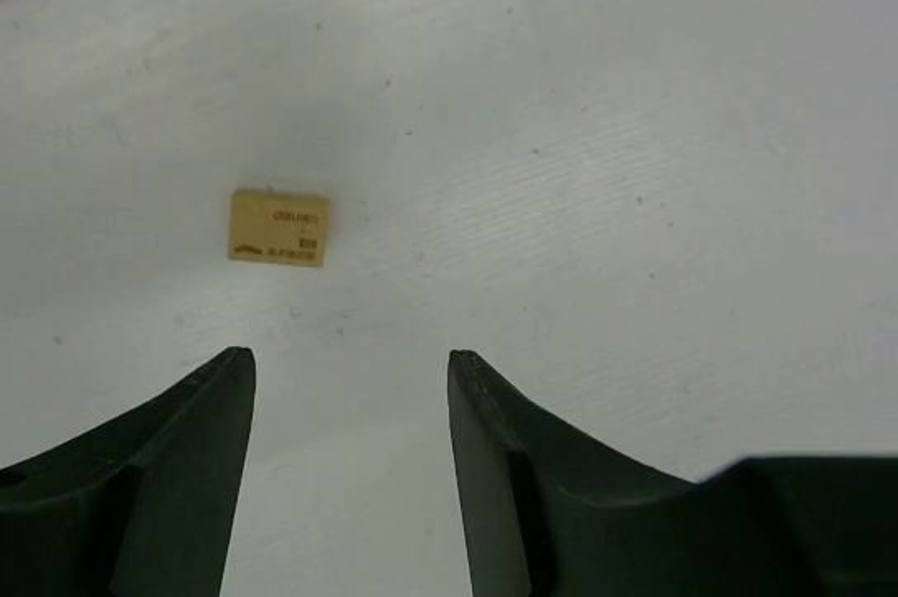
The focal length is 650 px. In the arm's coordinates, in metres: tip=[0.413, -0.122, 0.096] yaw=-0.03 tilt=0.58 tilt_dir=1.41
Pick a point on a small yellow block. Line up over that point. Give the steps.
Small yellow block: pixel (276, 226)
Where the gripper would land: (337, 260)
Gap right in the picture ≈ -0.021 m
Gap up in the picture ≈ 0.016 m
Picture right, in the arm's axes = (cos(yaw), sin(yaw)) = (cos(-0.03), sin(-0.03)) = (1.000, -0.030)
Picture up, in the arm's axes = (-sin(yaw), cos(yaw)) = (0.030, 1.000)
Move = gap right × picture right + gap up × picture up = -0.021 × (1.000, -0.030) + 0.016 × (0.030, 1.000) = (-0.021, 0.017) m
New position = tip + move = (0.413, -0.122) + (-0.021, 0.017) = (0.392, -0.105) m
Length of the move = √((-0.021)² + 0.017²) = 0.027 m
Lined up before the move (within 0.02 m)? 0.027 ≥ 0.02, so no
